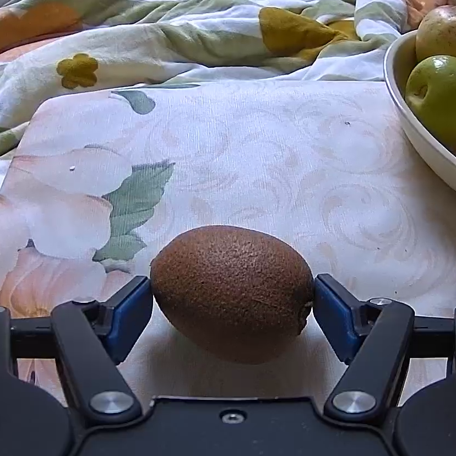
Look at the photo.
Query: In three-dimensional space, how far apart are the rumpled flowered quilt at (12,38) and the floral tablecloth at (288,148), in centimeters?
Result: 65.0 cm
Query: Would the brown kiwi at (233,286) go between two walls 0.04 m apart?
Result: no
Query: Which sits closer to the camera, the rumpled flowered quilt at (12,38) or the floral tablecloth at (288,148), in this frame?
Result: the floral tablecloth
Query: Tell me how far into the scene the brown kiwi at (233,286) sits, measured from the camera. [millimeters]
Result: 125 mm
